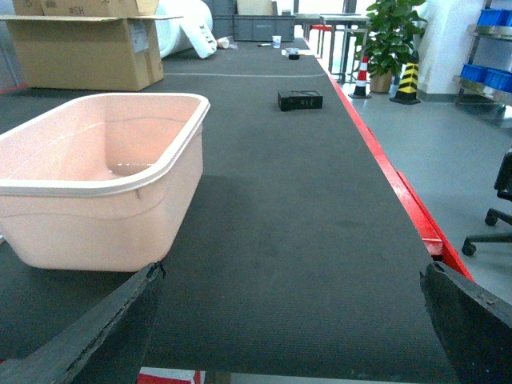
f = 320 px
Along the approach vector, what's the offset from the TCP to the box? Use inches.

6.9

Would the gripper have to move left or right to meet the box?

left

